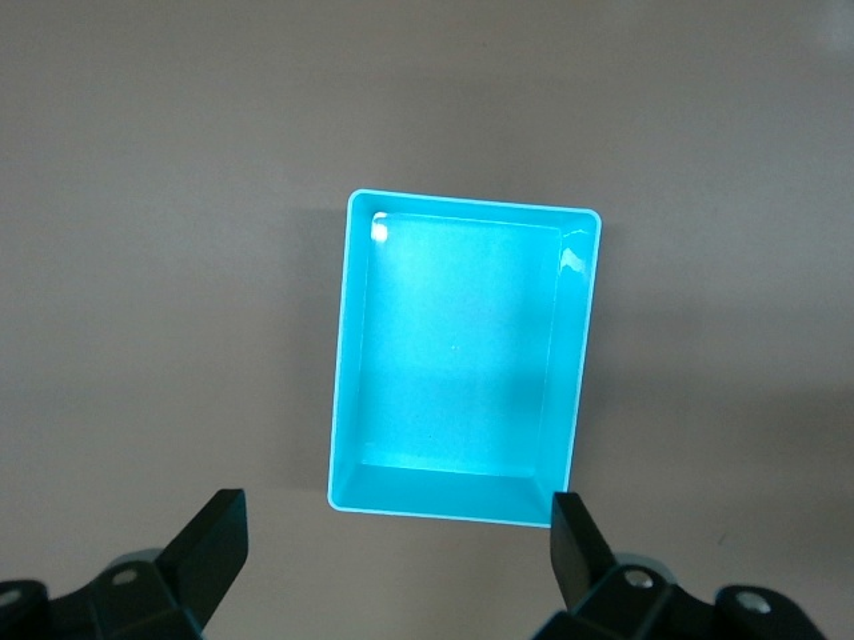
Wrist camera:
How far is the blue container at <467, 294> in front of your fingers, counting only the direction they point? ~17.3 inches.
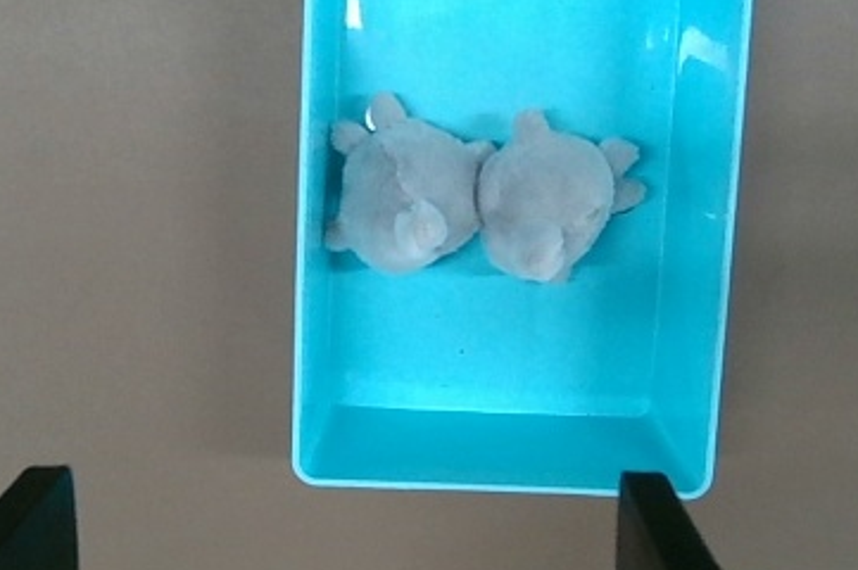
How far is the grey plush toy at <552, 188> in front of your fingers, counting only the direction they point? ~14.8 inches.
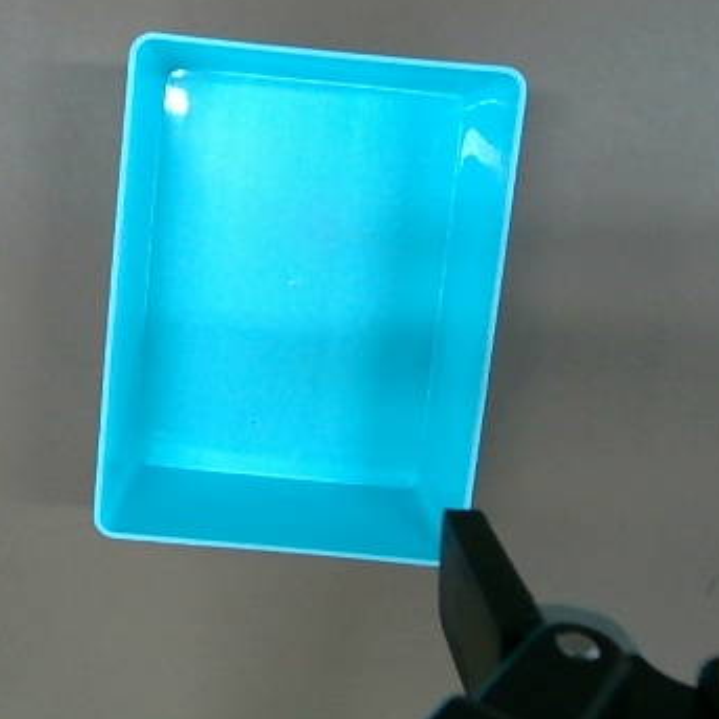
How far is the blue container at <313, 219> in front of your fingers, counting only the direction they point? ~17.4 inches.
